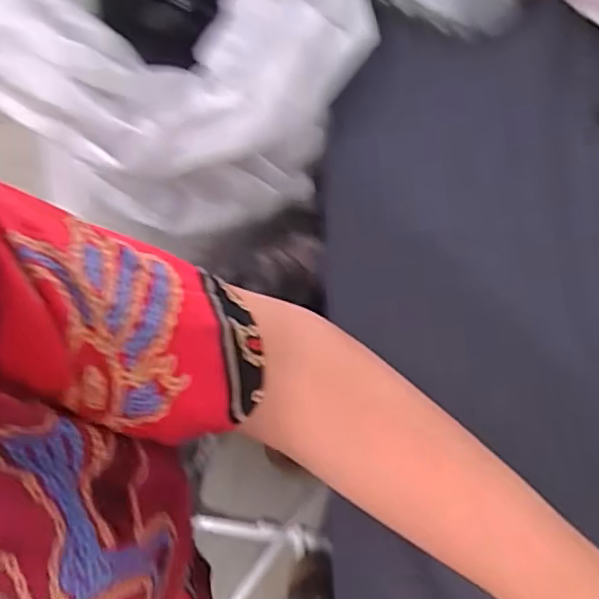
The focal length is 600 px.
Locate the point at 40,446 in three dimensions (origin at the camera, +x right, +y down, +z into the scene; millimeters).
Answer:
(-102, 58, 241)

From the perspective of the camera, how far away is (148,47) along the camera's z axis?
0.54 metres

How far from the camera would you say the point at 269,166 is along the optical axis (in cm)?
48.3

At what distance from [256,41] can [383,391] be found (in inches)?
11.40

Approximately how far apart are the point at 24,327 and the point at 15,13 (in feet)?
1.09

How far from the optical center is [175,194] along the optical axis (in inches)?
19.77

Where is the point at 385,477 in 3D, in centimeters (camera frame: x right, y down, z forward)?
(4.3, 8.8, 30.2)

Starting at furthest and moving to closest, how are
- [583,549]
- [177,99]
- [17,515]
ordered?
[177,99] > [583,549] > [17,515]

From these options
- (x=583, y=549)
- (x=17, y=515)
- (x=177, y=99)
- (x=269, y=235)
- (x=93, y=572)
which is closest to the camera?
(x=17, y=515)

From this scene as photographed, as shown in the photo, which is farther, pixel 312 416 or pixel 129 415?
pixel 312 416

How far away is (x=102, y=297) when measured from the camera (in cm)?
24.1

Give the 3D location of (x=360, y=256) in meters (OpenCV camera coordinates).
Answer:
(0.049, -0.034, 0.478)

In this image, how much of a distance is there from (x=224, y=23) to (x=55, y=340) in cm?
34.4

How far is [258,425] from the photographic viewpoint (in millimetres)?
319

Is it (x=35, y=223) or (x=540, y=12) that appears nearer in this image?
(x=35, y=223)

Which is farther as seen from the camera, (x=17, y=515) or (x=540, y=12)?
(x=540, y=12)

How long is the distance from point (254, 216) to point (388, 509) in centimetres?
27.2

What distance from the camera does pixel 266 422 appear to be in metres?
0.31

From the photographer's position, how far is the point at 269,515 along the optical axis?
0.82 metres

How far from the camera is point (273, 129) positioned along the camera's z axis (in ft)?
1.41

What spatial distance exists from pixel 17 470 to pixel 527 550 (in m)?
0.22

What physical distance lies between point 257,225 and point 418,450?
267mm

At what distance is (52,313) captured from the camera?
0.740ft
